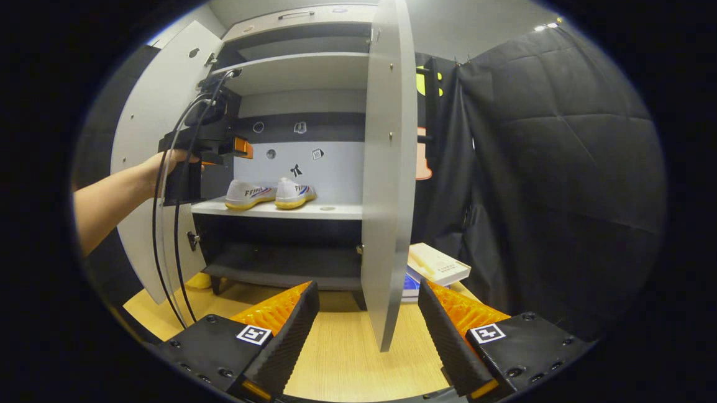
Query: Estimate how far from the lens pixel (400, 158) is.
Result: 6.5 in
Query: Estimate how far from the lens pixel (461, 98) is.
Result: 35.5 in
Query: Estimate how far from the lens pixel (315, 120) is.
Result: 24.2 in
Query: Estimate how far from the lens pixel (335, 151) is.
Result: 25.6 in
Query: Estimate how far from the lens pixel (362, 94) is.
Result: 23.7 in
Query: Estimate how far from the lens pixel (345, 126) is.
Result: 24.9 in
